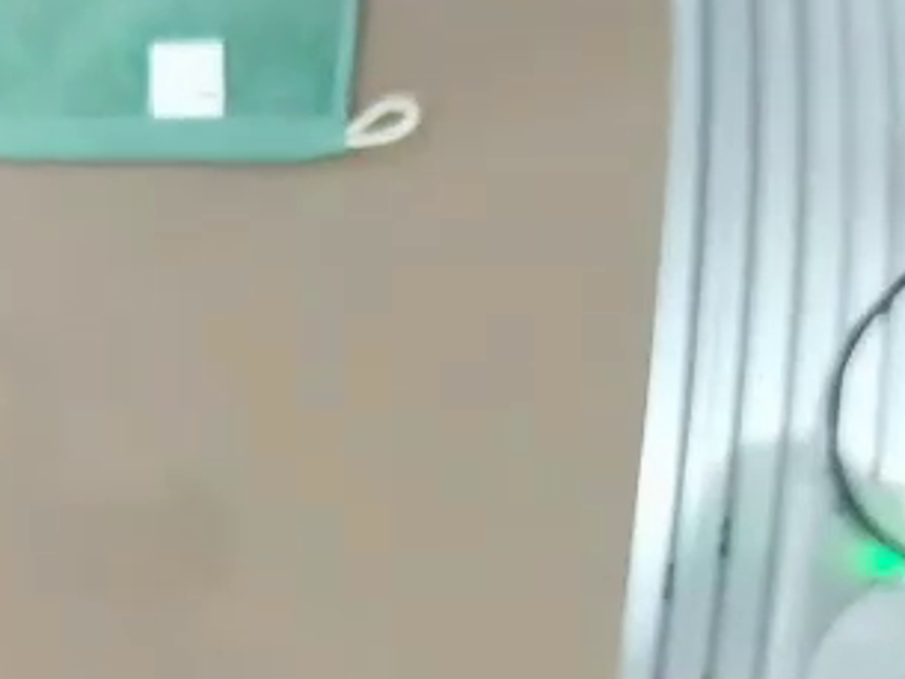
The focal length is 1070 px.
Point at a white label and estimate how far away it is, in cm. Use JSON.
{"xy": [188, 66], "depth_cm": 44.3}
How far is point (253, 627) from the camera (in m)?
0.445
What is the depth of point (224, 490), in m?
0.446
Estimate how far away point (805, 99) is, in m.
0.562
